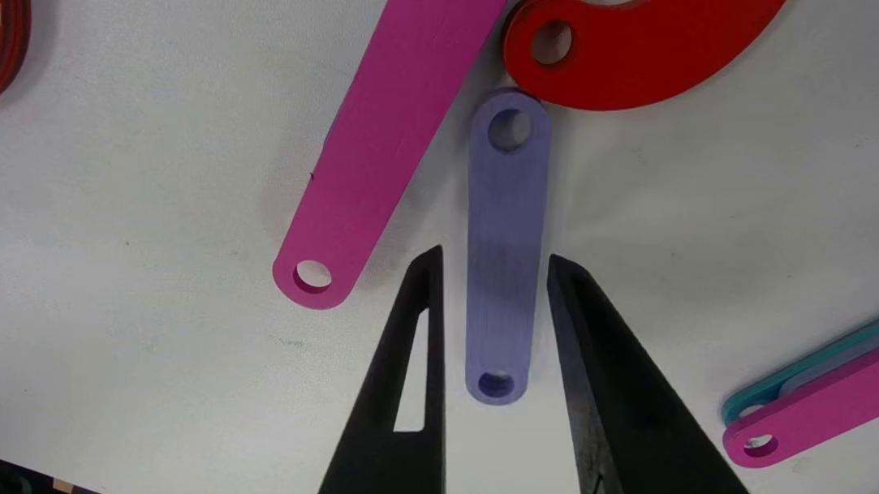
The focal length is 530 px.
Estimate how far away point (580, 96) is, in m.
0.109
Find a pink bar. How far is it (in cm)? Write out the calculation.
Pixel: (385, 153)
Endpoints: (336, 116), (419, 161)
Apparent size = √((419 − 336)² + (161 − 116)²) = 94 px
Real size ≈ 2.0 cm
Depth = focal length × real size / apparent size = 530 × 2.0 / 94 = 11.3 cm
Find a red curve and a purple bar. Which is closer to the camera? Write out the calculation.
Red curve: pixel (641, 49), depth ≈ 10.4 cm
Purple bar: pixel (503, 243), depth ≈ 12.7 cm
Compare the depths: 10.4 < 12.7
Answer: red curve
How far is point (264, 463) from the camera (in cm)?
18.3
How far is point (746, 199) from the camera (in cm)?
12.6
